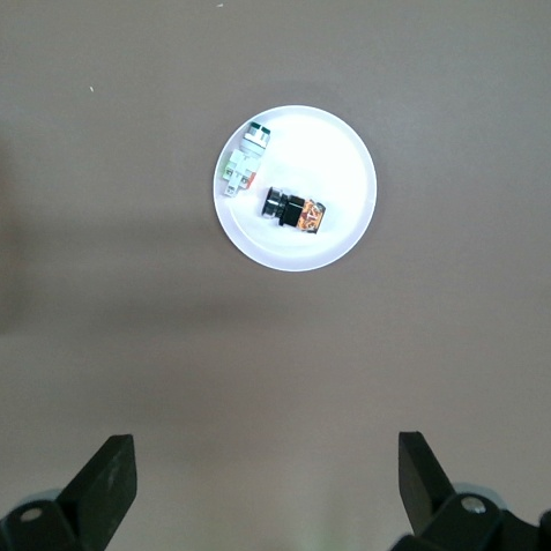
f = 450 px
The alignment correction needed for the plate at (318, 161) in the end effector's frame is 1.6 inches to the right and 6.0 inches up.
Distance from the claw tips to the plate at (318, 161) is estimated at 15.7 inches.
